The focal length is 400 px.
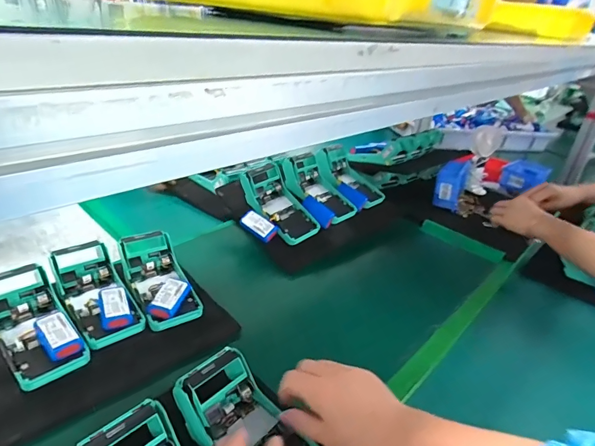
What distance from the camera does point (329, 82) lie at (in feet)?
0.728

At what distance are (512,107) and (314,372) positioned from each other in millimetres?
1663

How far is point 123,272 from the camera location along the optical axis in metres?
0.613

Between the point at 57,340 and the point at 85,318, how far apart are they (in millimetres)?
57

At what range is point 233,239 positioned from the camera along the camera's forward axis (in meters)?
0.787

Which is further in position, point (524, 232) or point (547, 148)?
point (547, 148)

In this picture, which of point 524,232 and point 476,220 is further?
point 476,220

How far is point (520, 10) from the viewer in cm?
114.9

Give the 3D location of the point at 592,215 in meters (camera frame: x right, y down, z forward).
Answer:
(0.692, -0.019, 0.941)

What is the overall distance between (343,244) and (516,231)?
0.382m

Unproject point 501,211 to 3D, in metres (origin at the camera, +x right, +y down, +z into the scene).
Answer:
(0.426, -0.025, 0.837)

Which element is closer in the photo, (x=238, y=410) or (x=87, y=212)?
(x=238, y=410)

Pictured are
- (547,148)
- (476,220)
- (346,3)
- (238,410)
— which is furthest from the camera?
(547,148)

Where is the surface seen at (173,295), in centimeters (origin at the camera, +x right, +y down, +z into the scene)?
(-17.2, 10.0, 55.7)

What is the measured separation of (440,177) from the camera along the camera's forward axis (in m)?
0.969

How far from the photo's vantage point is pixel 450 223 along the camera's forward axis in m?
0.959

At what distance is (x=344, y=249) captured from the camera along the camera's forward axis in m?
0.752

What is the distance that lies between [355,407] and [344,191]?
21.43 inches

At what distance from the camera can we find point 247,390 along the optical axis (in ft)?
1.418

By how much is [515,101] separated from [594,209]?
2.718 feet

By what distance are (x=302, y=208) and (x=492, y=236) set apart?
1.515ft

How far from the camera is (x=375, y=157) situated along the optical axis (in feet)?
3.371

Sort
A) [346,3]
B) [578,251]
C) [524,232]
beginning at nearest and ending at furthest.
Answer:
[346,3] < [578,251] < [524,232]
